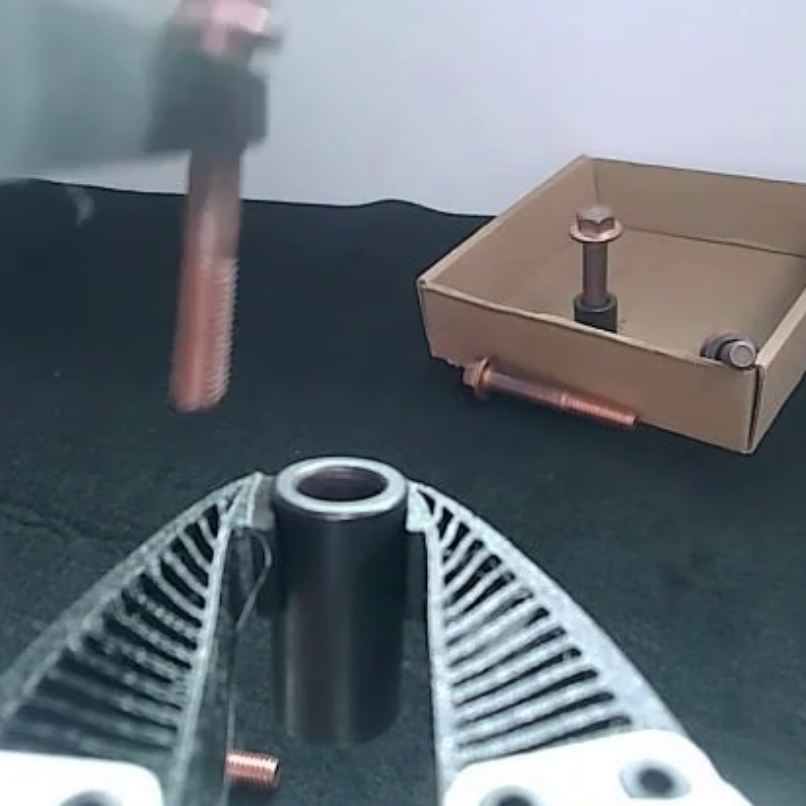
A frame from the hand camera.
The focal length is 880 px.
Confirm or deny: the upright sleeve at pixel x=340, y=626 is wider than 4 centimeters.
Nope.
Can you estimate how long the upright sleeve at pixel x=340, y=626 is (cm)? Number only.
4.3
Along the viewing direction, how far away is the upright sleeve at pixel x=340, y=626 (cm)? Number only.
12.6
